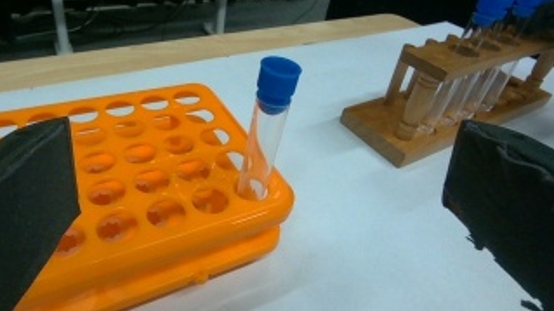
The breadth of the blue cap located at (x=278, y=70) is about 0.016 m.
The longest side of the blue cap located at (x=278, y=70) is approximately 0.023 m.
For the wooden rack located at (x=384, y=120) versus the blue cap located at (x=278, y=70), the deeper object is the wooden rack.
